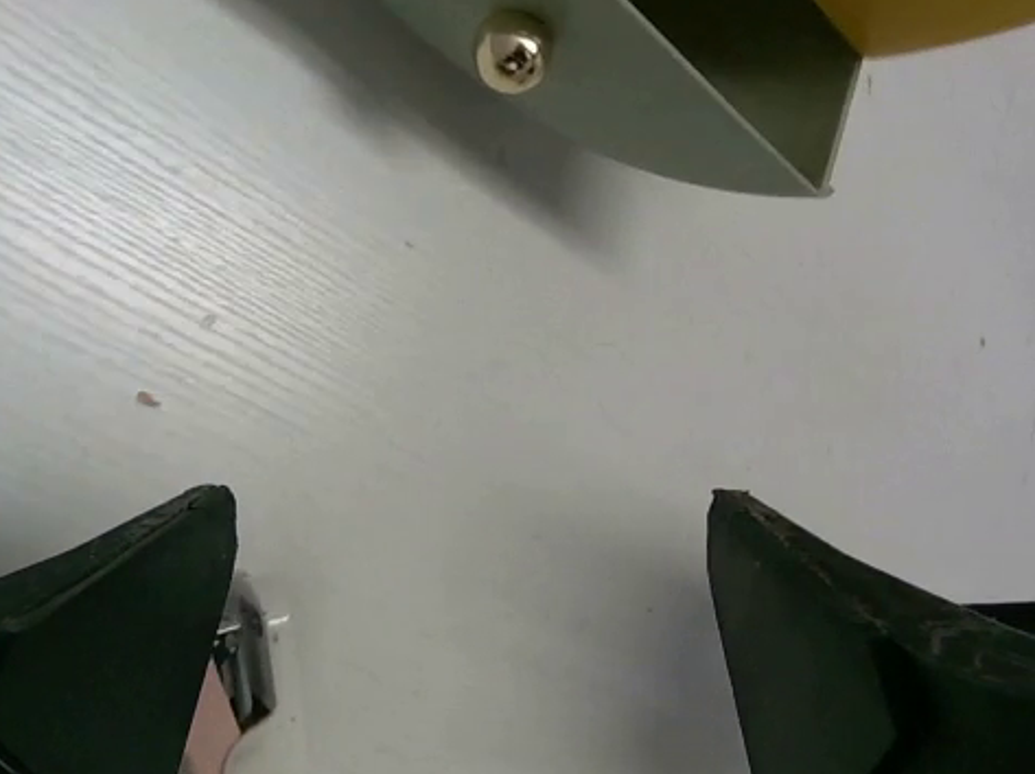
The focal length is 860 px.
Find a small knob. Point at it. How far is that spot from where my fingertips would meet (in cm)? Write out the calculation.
Where the fingertips would meet: pixel (466, 507), depth: about 14.9 cm
Small knob: pixel (510, 47), depth: about 23.8 cm
Ahead = object depth - fingertip depth = 23.8 - 14.9 = 8.9 cm
Right of the fingertips: about 0.9 cm
Down from the fingertips: about -11.8 cm
Distance = sqrt(ahead^2 + right^2 + down^2) = sqrt(8.9^2 + 0.9^2 + (-11.8)^2) = 14.8 cm
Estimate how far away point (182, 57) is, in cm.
24.8
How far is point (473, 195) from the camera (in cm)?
31.2
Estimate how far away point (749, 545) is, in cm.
12.4
